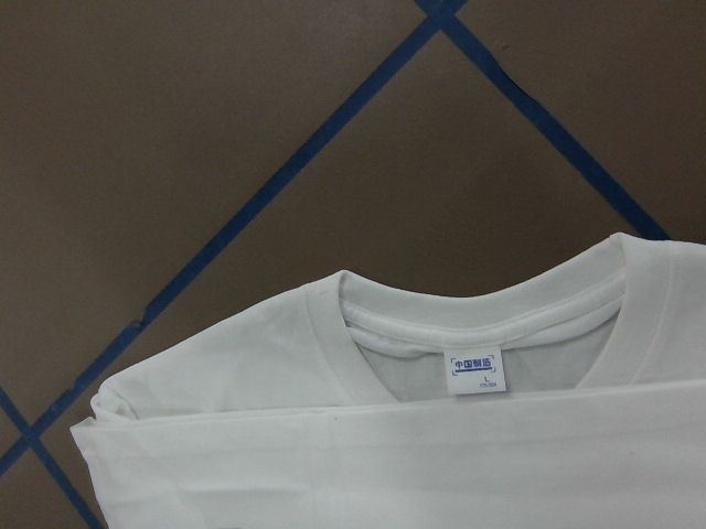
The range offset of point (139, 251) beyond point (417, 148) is 46 mm.
